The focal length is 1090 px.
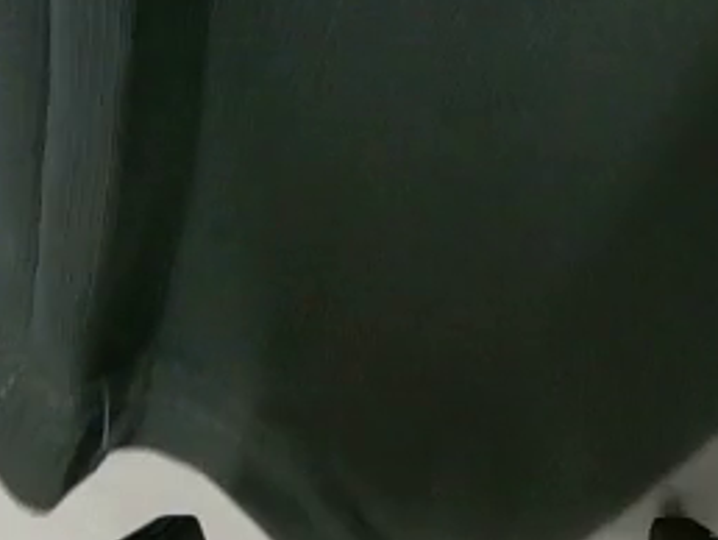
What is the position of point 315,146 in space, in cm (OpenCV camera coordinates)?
(-0.4, -1.3, 12.1)

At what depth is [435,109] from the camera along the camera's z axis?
0.111 meters

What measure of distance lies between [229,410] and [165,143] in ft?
0.152

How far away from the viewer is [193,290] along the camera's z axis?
14.4cm

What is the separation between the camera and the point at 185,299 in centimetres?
14.6

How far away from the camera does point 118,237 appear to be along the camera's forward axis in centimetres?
13.4

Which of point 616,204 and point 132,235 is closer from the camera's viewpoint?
point 616,204

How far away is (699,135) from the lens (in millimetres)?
100

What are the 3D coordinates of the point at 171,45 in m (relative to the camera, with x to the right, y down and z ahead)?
(-0.019, -0.022, 0.116)

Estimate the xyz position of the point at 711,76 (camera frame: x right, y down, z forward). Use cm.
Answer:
(3.1, -1.7, 9.6)

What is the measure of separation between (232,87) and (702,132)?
1.94 inches

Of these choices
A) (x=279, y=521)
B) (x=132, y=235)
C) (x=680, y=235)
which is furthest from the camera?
(x=279, y=521)

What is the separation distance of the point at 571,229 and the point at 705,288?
15 millimetres

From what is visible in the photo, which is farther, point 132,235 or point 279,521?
point 279,521

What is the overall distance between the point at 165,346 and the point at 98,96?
44 mm

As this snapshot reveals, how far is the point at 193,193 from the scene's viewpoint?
0.132 m

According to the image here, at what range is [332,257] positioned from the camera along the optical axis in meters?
0.130

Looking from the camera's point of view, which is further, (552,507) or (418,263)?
(552,507)

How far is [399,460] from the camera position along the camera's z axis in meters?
0.151

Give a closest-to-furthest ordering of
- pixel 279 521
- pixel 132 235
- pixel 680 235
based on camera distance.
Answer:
pixel 680 235 → pixel 132 235 → pixel 279 521

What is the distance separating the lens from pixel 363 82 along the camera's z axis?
11.3cm

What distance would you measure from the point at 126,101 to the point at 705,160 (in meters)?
0.060

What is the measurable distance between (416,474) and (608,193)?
0.059m
